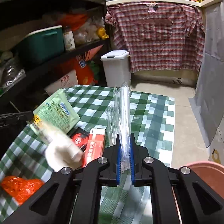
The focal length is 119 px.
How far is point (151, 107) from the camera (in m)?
0.361
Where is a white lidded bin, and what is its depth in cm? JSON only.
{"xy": [116, 67], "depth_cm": 85.7}
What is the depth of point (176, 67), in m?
0.892
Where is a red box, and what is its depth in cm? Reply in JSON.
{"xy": [95, 144], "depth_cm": 23.5}
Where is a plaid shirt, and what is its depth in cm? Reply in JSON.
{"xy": [158, 36], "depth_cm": 80.7}
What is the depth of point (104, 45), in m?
0.933
